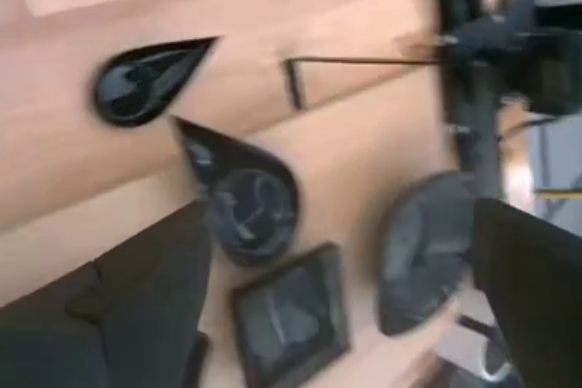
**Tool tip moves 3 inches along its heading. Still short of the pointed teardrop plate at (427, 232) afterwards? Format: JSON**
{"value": true}

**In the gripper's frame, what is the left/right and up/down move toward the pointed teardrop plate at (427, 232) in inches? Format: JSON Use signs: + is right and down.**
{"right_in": 2.5, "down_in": 3.8}

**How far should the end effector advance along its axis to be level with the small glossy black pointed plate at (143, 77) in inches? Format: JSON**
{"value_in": 9.1}

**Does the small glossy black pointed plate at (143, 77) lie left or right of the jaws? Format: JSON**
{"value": "left"}

